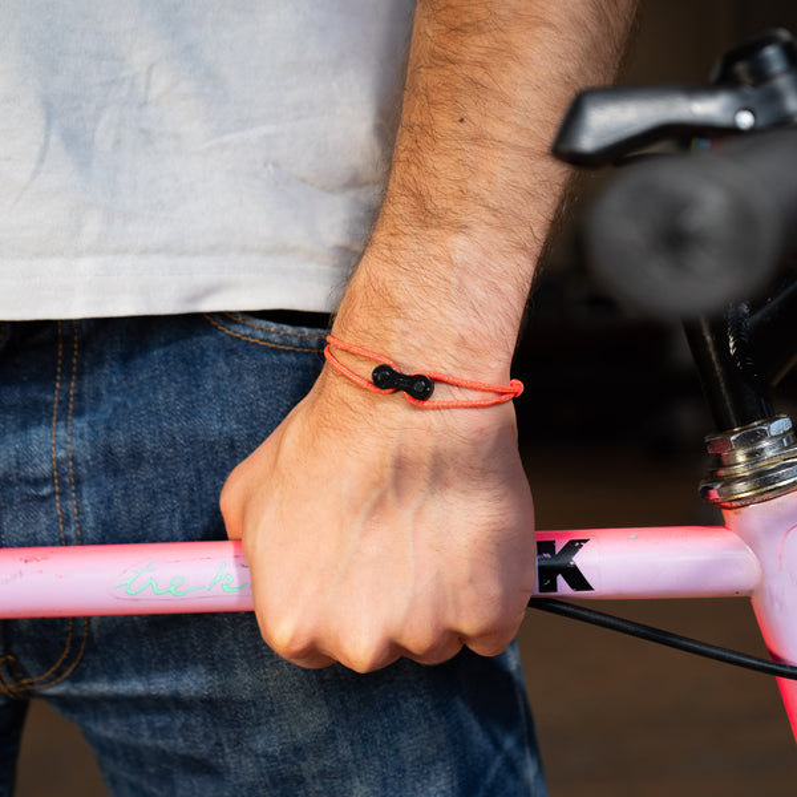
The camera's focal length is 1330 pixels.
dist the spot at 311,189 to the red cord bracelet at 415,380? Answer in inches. My estimate is 4 inches.
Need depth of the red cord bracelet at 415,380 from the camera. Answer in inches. 18 inches or so.
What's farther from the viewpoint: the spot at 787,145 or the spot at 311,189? The spot at 311,189 lies farther out.
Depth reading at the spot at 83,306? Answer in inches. The camera is 20 inches from the spot at 83,306.
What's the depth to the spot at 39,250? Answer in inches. Depth: 20 inches.
